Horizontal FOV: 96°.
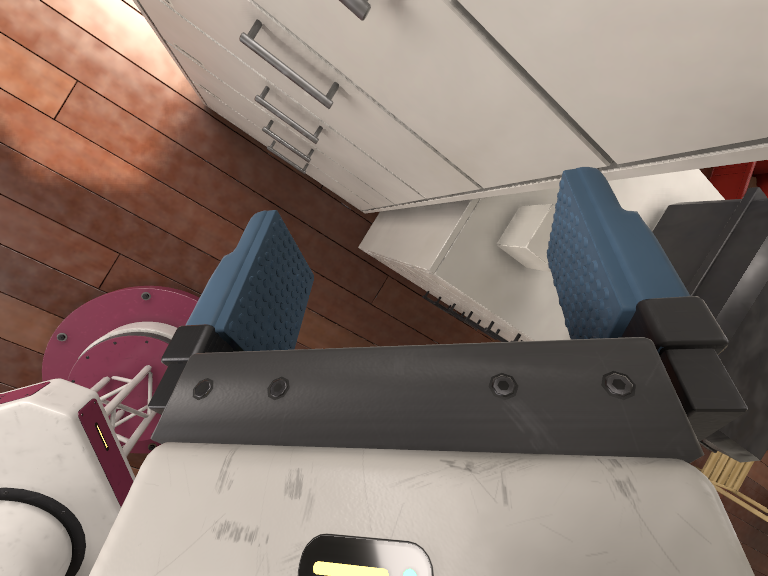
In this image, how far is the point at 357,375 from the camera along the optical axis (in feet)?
0.22

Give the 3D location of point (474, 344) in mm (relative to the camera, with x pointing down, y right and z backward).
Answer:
(11, 17, -67)

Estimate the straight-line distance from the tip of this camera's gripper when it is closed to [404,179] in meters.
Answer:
0.53

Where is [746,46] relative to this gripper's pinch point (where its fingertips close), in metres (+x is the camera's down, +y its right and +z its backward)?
(-0.091, 0.156, -0.031)

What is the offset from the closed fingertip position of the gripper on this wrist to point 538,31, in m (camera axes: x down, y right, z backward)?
(-0.137, 0.083, -0.083)

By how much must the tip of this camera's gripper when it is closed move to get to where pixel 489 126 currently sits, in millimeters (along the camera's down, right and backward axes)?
(-134, 90, -203)

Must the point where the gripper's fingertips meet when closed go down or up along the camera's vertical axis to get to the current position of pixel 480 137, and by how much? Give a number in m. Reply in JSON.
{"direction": "up", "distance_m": 0.135}

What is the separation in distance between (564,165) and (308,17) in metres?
0.28

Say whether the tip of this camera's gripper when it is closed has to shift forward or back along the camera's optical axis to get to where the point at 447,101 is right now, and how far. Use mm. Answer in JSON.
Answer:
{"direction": "forward", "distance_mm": 204}

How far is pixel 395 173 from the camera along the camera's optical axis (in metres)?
0.63

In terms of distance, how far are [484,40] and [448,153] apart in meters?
0.19

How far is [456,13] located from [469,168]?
21.5 centimetres

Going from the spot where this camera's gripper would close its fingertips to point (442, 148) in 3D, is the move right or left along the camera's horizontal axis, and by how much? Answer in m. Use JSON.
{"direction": "right", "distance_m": 0.061}

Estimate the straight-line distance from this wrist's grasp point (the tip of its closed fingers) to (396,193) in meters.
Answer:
0.65

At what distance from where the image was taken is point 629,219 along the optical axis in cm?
8.6

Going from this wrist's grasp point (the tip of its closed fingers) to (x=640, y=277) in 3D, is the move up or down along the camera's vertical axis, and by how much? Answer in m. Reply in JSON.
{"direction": "down", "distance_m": 0.018}

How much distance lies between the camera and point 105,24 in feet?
3.17

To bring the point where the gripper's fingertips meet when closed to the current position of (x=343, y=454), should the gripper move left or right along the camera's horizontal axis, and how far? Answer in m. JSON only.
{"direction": "left", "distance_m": 0.018}

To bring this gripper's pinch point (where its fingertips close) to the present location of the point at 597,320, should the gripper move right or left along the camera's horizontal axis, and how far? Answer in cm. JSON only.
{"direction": "right", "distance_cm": 4.1}

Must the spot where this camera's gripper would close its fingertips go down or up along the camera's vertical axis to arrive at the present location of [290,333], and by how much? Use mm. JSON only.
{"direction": "down", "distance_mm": 37}
